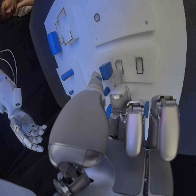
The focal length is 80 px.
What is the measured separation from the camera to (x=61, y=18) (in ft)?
0.451

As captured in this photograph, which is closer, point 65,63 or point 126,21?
point 126,21

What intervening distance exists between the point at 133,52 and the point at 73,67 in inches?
6.10

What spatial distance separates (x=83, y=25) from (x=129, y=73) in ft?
0.404

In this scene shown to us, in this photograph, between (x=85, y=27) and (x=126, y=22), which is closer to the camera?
(x=126, y=22)

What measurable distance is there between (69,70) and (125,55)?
151mm

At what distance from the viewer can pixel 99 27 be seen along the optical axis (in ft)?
0.381

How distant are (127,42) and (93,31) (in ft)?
0.214

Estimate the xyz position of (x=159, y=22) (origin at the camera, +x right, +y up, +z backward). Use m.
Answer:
(0.085, 0.085, -0.067)

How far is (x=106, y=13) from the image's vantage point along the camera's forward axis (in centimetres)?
9.9

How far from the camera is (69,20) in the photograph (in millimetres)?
132

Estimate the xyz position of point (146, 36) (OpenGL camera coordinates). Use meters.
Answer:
(0.071, 0.072, -0.088)

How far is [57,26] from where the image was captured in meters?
0.158

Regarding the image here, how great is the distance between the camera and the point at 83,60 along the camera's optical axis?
0.180 meters

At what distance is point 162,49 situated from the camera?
83 millimetres

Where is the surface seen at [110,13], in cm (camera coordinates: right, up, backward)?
(1.8, 10.7, -9.5)

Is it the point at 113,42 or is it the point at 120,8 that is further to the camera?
the point at 113,42

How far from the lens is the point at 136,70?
0.398 ft

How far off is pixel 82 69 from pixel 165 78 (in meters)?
0.186

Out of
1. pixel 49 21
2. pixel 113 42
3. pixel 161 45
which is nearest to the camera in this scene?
pixel 161 45

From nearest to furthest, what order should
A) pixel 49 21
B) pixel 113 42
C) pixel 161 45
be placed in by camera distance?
pixel 161 45, pixel 113 42, pixel 49 21

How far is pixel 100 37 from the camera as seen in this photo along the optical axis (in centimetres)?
12.4

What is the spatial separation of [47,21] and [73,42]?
5.62 inches
